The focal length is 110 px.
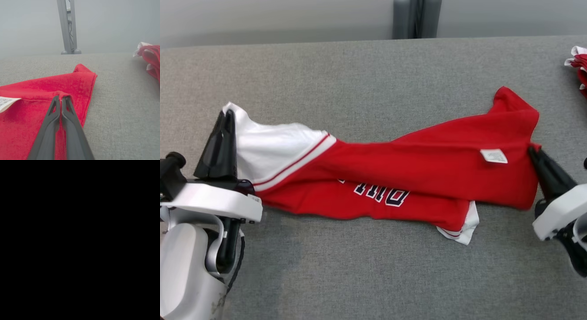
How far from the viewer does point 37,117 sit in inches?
5.22

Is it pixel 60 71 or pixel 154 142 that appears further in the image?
pixel 60 71

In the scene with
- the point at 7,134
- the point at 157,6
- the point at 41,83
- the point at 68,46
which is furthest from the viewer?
the point at 68,46

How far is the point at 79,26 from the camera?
0.54 meters

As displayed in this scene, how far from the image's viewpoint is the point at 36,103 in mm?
145

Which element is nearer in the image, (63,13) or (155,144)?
(155,144)

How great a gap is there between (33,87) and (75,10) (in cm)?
46.3

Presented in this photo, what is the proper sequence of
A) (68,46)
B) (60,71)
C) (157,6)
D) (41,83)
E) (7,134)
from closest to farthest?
1. (7,134)
2. (41,83)
3. (60,71)
4. (157,6)
5. (68,46)

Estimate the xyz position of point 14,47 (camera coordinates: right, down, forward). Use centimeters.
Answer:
(-40.4, -20.5, 61.6)

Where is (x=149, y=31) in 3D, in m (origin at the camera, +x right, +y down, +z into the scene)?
(0.303, -0.216, 0.539)

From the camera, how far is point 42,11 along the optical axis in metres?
0.49

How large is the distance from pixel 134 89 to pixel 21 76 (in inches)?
8.98

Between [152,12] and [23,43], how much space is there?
64.0 centimetres

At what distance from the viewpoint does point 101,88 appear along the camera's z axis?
20.3cm

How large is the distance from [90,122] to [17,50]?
671mm

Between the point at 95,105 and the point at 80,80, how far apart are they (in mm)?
44

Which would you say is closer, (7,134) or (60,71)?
(7,134)

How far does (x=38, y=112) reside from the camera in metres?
0.14

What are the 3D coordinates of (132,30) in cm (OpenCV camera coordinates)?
(23.6, -22.5, 53.9)

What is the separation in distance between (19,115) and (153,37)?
63.5 cm

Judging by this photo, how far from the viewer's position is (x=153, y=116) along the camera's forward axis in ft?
0.53

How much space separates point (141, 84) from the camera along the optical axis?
0.691ft

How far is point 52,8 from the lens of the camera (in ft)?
1.58
